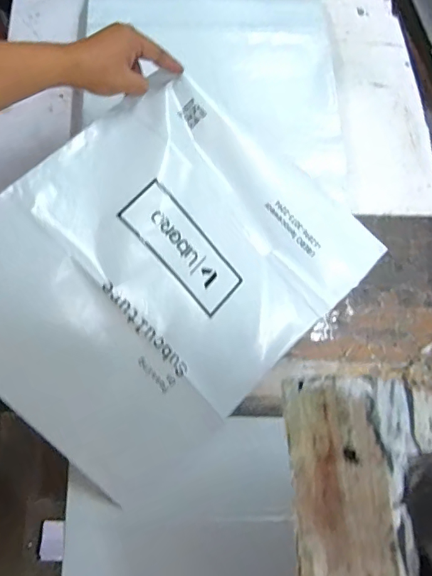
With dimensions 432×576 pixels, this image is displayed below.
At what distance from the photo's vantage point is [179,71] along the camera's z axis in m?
0.573

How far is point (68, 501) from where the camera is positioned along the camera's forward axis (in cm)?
53.0

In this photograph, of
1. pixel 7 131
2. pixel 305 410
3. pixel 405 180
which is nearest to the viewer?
pixel 305 410

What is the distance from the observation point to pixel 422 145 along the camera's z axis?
0.805 meters

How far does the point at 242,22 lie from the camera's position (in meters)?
0.727

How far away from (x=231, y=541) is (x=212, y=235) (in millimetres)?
391

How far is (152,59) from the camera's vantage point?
54.1 cm

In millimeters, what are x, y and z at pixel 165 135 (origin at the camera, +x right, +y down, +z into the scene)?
(-72, -200, 563)

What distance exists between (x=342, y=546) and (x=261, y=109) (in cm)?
64.0

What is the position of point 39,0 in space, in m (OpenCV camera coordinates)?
(-0.326, -0.524, 0.739)

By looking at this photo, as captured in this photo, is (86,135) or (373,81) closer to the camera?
(86,135)

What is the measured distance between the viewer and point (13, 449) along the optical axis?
1.734 ft

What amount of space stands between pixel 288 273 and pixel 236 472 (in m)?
0.273

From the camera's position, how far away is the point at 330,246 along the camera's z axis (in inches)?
25.33

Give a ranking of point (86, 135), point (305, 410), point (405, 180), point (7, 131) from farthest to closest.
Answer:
point (405, 180), point (7, 131), point (86, 135), point (305, 410)

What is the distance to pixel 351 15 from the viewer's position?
85.0 centimetres

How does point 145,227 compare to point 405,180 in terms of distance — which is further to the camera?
point 405,180

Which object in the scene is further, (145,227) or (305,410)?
(145,227)

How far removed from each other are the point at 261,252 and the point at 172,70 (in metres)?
0.267

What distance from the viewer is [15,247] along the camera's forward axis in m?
0.451

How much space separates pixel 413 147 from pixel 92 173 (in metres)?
0.555

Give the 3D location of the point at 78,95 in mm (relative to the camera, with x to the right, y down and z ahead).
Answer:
(-226, -309, 664)
